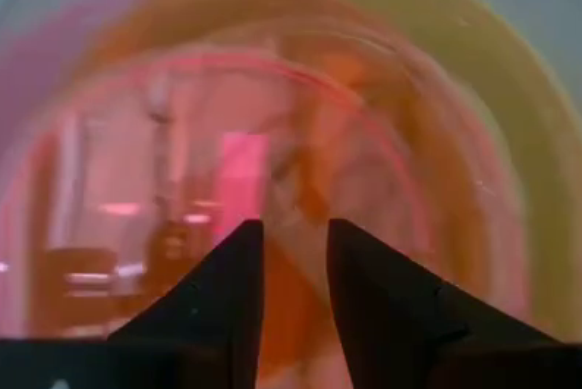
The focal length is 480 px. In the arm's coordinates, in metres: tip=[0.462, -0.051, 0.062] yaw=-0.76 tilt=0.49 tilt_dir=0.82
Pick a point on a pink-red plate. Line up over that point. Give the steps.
Pink-red plate: at (145, 191)
Going straight down, the gripper lands at: (289, 246)
Gap right in the picture ≈ -0.041 m
Gap up in the picture ≈ 0.016 m
Picture right, in the arm's axes = (cos(yaw), sin(yaw)) = (cos(-0.76), sin(-0.76)) = (0.725, -0.689)
Picture up, in the arm's axes = (-sin(yaw), cos(yaw)) = (0.689, 0.725)
Move = gap right × picture right + gap up × picture up = -0.041 × (0.725, -0.689) + 0.016 × (0.689, 0.725) = (-0.019, 0.040) m
Target = tip + move = (0.462, -0.051) + (-0.019, 0.040) = (0.443, -0.011) m
Length of the move = √((-0.019)² + 0.040²) = 0.044 m
Lined up already (within 0.02 m)? 0.044 ≥ 0.02, so no
